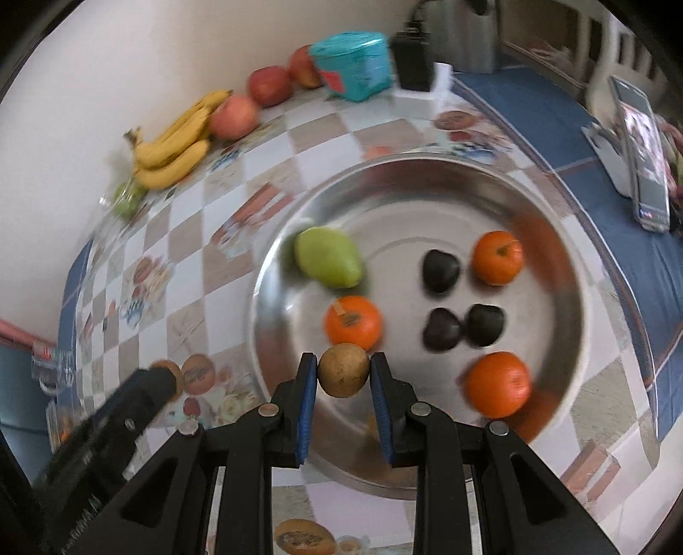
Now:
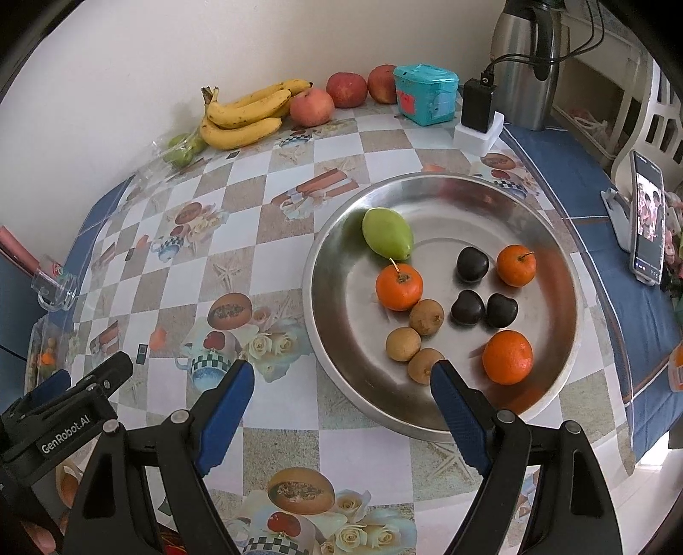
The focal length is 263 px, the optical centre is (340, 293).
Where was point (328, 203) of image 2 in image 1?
[264, 230]
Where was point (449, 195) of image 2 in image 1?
[399, 182]
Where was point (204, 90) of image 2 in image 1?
[127, 135]
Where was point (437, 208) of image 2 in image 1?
[388, 202]
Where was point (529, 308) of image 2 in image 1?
[522, 305]
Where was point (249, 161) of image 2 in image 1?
[186, 197]
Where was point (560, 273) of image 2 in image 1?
[555, 254]
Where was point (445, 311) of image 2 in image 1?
[417, 335]
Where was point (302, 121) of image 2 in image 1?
[228, 136]
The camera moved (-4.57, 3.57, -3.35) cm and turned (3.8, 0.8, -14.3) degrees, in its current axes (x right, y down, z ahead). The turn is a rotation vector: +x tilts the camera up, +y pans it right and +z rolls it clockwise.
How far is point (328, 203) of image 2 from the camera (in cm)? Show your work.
Same point in image 1: (264, 230)
Lens distortion: small
With the camera's turn undone = (264, 230) rotated by (-3.8, -0.8, 14.3) degrees = (277, 231)
Shift in x = 277 - 328 = -51 px
Pixels from centre = 277 - 340 = -63 px
Depth = (focal length * move right - pixels from centre * move ahead) / shift = (263 * (-4.57) - (-63) * (-3.35)) / (-51) = (-1201.91 - 211.05) / (-51) = -1412.96 / (-51) = 27.7 cm
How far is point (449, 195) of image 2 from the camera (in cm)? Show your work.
Same point in image 1: (399, 182)
Lens distortion: too large to triangulate
Estimated depth ~ 22.8 cm
